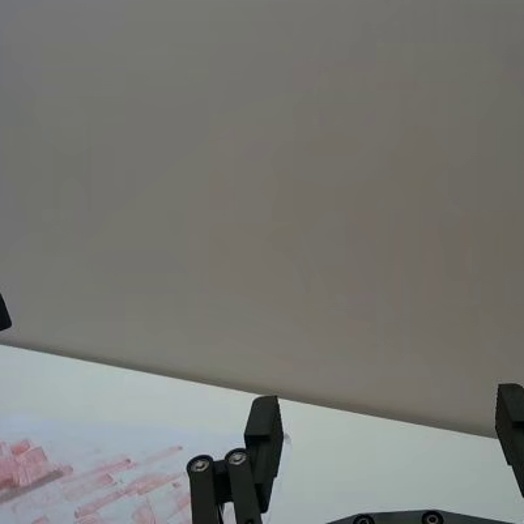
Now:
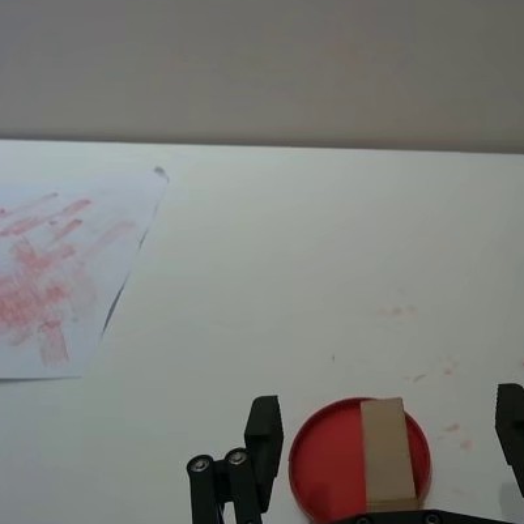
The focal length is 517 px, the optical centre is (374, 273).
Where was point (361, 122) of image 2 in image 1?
[487, 410]
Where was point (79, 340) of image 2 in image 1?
out of view
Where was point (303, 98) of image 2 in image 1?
[434, 381]
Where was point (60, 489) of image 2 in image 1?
out of view
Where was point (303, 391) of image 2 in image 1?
out of view
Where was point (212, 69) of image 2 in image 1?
[352, 345]
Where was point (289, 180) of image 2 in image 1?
[415, 467]
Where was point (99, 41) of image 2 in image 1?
[255, 307]
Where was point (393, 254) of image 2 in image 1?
out of view
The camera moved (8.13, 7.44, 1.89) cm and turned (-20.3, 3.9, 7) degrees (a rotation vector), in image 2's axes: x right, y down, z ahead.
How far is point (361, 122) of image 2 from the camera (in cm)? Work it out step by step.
Same point in image 1: (487, 410)
Lens distortion: small
With the camera's turn undone = (487, 410) rotated by (20.3, -3.9, -7) degrees = (452, 211)
Disparity in x = 452 - 361 = 91 px
Pixels from centre = 452 - 374 = 78 px
Depth = (focal length × move right - pixels from centre × move ahead) / disparity = (517 × 8.13 - 78 × 1.89) / 91 = (4203.21 - 147.42) / 91 = 4055.79 / 91 = 44.6 cm
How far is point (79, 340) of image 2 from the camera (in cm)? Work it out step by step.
Same point in image 1: out of view, so can't triangulate
Depth ≈ 30.3 cm
